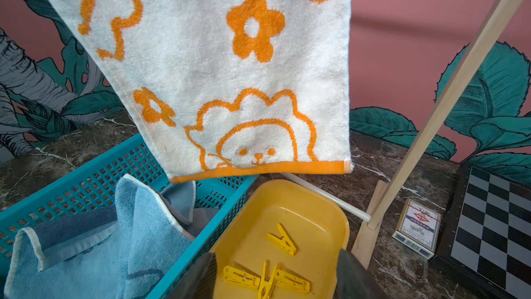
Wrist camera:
[request] With the picture turned half a revolution, where would the gripper lie relative to the end clothespin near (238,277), right or left?
[reply] left
[request] Swiping the end clothespin away from the gripper: left or right, from the camera's view?
[reply] left
